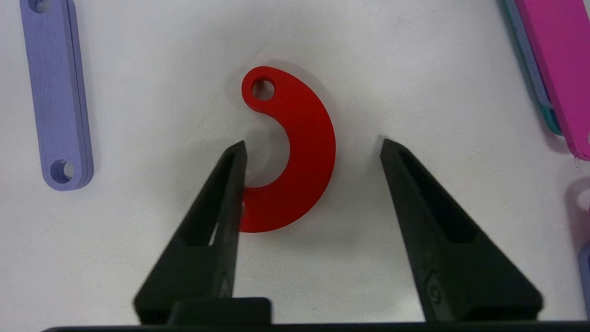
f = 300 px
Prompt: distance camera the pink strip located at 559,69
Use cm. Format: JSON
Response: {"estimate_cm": 11.1}

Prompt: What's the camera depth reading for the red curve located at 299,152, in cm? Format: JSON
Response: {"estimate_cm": 12.0}

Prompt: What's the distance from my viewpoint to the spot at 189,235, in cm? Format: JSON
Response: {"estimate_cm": 7.9}

